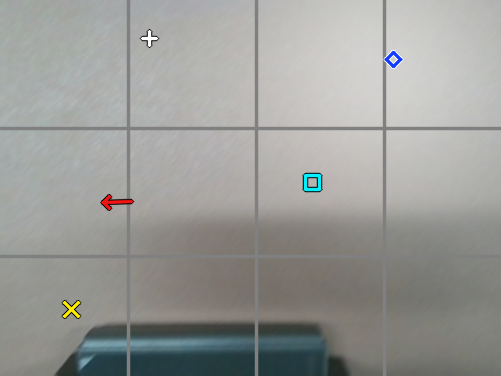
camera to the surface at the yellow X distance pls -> Its depth is about 0.147 meters.
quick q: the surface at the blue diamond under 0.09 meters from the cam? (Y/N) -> N
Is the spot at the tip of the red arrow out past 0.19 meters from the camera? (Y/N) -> N
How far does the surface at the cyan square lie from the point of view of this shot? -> 0.148 meters.
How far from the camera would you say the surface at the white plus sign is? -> The camera is 0.146 meters from the surface at the white plus sign.
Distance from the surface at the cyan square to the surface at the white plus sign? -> I'd say 0.068 meters.
